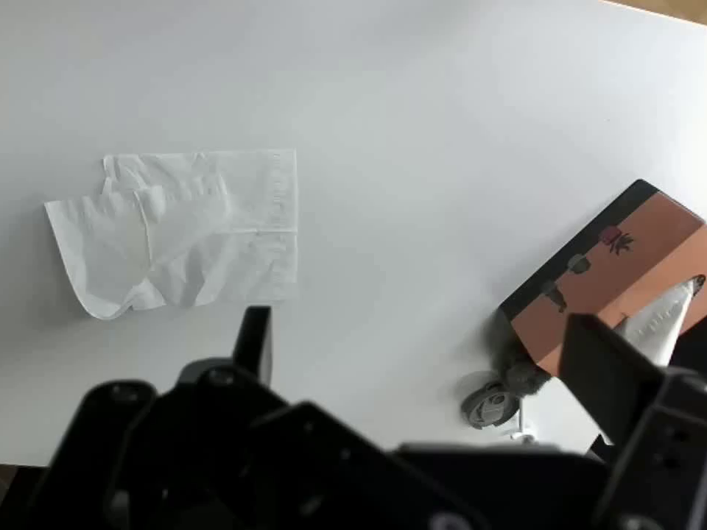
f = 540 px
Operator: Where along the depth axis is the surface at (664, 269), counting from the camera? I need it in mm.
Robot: 617 millimeters
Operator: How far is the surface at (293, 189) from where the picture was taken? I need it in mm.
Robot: 639 millimeters
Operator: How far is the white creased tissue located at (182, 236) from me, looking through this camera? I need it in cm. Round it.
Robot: 64 centimeters
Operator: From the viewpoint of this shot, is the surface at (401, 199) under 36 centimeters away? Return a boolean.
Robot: False
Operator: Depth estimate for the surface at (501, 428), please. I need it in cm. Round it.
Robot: 92 centimeters
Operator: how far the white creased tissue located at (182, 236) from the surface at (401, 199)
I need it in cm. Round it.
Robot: 27 centimeters
